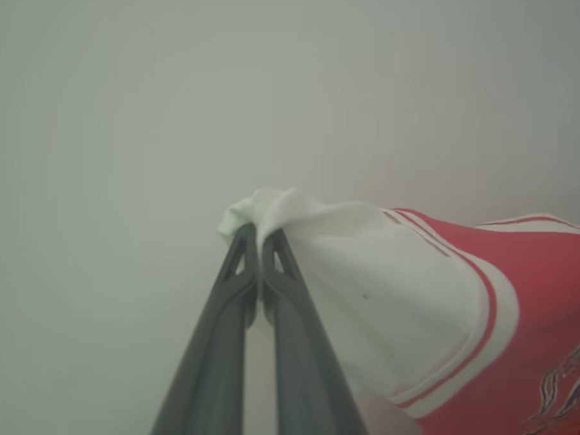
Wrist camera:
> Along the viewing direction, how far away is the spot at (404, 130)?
I'd estimate 301 mm.
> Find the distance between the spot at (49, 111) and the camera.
About 235 mm from the camera.
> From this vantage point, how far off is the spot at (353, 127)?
291 mm or so.
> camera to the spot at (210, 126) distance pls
About 264 mm from the camera.
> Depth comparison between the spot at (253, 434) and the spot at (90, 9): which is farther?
The spot at (253, 434), by depth.
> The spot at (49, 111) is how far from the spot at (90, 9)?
~89 mm
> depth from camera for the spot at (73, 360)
Approximately 265 mm.
